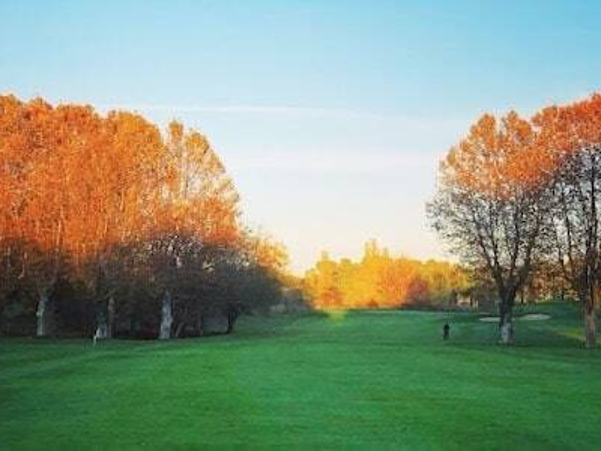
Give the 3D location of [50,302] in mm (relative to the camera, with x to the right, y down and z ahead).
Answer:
(-19778, 6134, 73015)

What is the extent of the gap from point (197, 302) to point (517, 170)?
32.6m

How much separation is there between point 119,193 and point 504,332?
2896cm

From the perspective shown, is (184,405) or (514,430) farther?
(184,405)

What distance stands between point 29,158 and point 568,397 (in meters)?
52.8

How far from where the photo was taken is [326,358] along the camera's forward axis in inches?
1429

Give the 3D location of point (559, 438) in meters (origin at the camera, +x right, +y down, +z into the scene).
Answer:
(4.29, 3.52, 14.85)

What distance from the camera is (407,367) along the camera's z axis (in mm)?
31804

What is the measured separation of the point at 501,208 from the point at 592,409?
38.6m

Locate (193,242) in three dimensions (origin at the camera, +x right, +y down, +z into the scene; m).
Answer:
(-8.02, 1.30, 68.55)

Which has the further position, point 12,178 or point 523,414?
point 12,178

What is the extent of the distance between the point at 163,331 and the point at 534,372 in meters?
44.6

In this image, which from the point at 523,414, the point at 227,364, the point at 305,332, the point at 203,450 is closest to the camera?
the point at 203,450

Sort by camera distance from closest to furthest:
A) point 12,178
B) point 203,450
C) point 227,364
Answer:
point 203,450
point 227,364
point 12,178

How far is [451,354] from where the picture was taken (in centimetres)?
4071

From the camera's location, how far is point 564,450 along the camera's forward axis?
13.7 metres

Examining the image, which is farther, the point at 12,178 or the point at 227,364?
the point at 12,178

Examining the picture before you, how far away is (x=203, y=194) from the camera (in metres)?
68.9

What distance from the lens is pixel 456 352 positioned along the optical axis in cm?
4206

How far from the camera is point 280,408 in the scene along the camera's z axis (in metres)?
19.0

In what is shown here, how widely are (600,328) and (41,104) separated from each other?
4487 centimetres

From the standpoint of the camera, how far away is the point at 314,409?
18821mm

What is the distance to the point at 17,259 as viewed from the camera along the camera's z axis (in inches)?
2582
